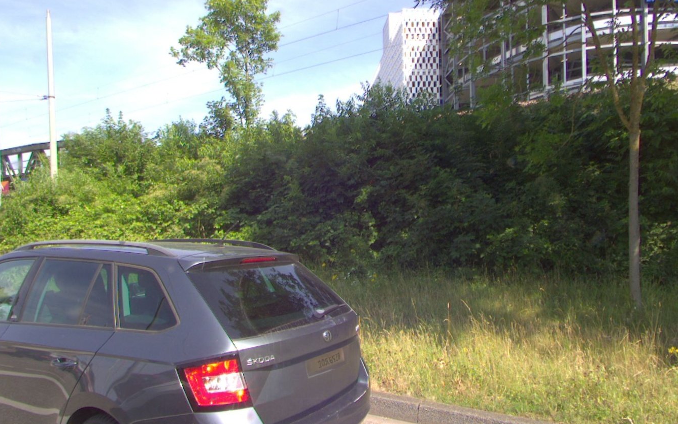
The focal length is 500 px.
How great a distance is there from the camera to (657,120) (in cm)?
1153

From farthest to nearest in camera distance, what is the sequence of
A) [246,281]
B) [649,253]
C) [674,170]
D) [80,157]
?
[80,157]
[674,170]
[649,253]
[246,281]

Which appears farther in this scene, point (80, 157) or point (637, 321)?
point (80, 157)

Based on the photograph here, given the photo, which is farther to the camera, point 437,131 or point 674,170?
point 437,131

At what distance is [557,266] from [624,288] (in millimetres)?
1289

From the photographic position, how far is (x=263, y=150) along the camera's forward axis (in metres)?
13.9

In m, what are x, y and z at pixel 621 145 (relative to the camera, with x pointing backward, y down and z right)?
(-11.13, -1.38, 6.14)

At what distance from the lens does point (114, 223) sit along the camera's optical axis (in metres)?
14.2

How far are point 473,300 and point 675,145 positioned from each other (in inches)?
292

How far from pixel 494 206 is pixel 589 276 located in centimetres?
228

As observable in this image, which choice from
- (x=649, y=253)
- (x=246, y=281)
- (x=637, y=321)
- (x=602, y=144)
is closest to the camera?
(x=246, y=281)

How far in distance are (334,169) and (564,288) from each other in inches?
208

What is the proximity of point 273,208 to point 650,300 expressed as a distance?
7.25 m

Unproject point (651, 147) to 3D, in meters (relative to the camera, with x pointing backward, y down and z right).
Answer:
(-11.43, -1.37, 6.98)

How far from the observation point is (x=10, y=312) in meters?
3.19

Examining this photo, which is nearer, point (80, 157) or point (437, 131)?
point (437, 131)

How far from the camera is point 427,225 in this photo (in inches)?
408

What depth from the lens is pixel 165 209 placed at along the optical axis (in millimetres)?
13323

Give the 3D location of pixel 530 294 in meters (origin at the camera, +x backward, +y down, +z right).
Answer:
(-8.74, 1.38, 3.33)

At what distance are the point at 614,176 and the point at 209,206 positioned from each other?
32.9 ft

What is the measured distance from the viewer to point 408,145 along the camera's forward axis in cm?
1298

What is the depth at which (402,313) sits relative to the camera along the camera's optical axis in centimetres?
793

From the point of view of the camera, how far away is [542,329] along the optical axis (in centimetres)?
673
